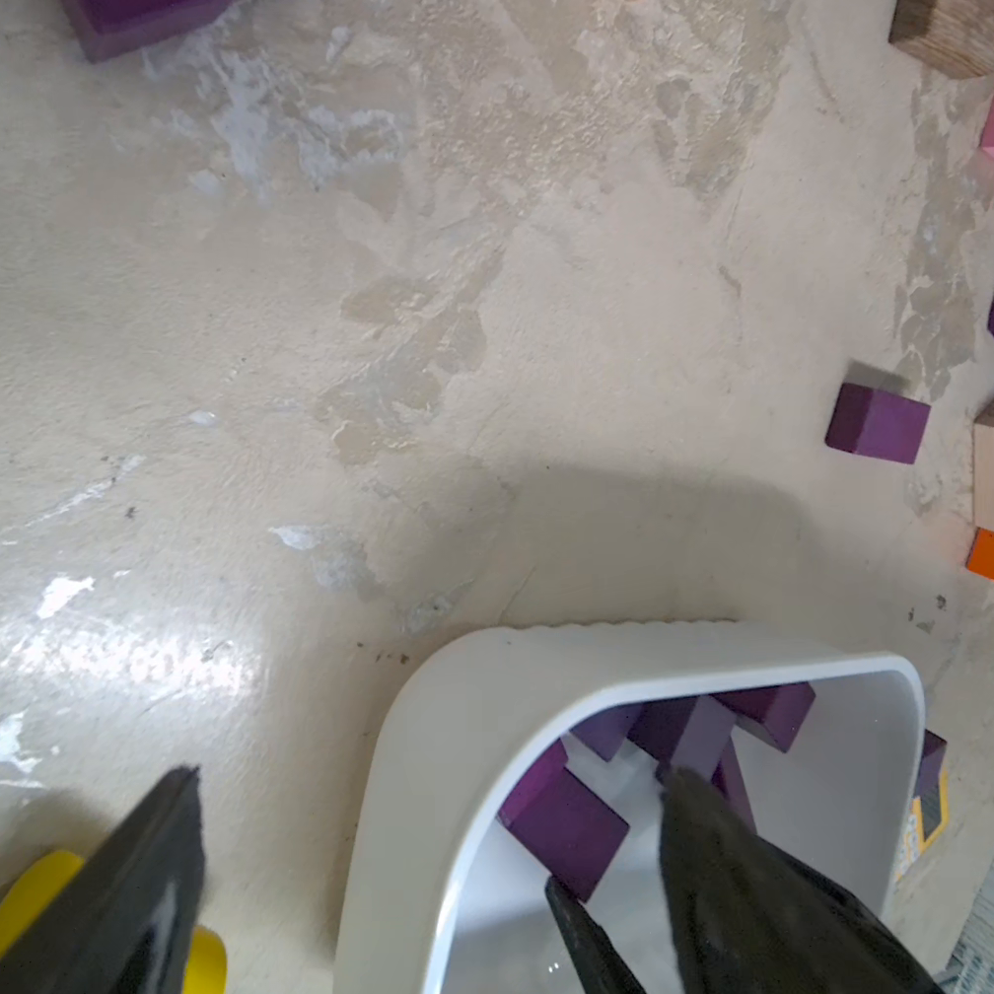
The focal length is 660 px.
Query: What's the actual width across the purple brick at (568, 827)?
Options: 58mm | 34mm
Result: 34mm
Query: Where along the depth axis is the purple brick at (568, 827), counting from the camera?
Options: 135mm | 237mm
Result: 237mm
